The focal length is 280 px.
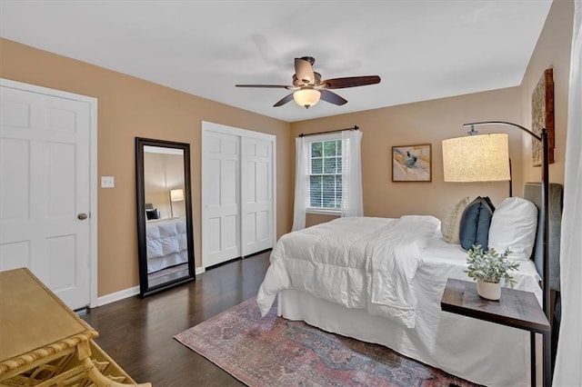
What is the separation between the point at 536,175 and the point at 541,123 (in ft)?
2.43

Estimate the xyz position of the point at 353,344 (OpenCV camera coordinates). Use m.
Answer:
(0.49, 1.20, 2.23)

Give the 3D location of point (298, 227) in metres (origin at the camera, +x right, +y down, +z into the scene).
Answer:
(0.15, 0.65, 5.41)

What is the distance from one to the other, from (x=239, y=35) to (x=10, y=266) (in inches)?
109

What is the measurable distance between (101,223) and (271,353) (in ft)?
7.37

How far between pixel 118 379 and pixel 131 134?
2958 mm

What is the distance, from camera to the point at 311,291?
2.38 m

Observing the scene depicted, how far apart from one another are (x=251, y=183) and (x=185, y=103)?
1714mm

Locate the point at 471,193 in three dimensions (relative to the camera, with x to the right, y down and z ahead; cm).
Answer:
(250, 1, 392)

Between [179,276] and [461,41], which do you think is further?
[179,276]

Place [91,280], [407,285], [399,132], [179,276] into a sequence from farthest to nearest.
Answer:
[399,132] > [179,276] > [91,280] > [407,285]

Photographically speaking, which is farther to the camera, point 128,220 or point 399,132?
point 399,132

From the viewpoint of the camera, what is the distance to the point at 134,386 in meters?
0.78

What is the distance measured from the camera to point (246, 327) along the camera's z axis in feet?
8.20

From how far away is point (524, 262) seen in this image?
5.82 feet

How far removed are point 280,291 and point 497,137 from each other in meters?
2.10

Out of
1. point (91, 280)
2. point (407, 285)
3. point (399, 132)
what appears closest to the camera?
point (407, 285)

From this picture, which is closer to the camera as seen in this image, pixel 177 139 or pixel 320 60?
pixel 320 60

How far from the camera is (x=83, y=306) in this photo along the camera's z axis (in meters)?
2.85

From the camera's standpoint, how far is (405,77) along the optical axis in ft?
10.8

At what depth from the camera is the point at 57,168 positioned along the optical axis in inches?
106

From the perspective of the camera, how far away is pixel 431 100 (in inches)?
164

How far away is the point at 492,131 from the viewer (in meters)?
3.83
